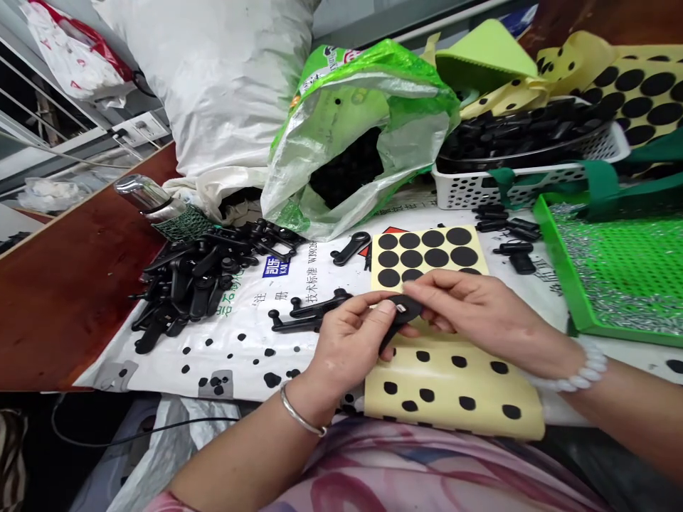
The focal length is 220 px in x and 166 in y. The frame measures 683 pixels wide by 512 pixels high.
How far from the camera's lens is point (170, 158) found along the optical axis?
1.641 feet

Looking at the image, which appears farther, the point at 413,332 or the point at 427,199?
the point at 427,199

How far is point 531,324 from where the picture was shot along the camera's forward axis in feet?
0.569

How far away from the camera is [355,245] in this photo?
15.56 inches

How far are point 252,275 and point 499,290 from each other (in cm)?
35.8

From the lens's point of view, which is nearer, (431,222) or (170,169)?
(431,222)

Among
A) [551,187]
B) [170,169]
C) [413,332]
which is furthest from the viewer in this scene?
[170,169]

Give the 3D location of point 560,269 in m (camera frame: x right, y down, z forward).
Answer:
(0.242, 0.021, 0.299)

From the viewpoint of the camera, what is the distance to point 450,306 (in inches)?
7.55

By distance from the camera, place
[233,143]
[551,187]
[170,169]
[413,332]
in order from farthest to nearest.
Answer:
[170,169], [233,143], [551,187], [413,332]

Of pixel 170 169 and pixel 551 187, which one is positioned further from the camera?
pixel 170 169

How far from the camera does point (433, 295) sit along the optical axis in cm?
20.2

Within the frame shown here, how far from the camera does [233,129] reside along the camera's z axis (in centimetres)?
41.0

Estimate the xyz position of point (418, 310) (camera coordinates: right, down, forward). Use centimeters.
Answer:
(6.6, 6.4, 21.3)

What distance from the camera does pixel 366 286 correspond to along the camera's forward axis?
1.122 ft

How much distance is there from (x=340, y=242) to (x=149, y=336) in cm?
38.1

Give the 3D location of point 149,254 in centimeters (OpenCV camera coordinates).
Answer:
(-41.4, -0.6, 41.2)

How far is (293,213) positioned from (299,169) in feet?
0.365

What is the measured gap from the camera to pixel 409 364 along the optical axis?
248 mm

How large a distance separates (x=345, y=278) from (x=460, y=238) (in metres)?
0.181

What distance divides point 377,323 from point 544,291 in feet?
0.729

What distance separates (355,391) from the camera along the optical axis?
0.242 metres

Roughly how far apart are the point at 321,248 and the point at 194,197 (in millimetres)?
301
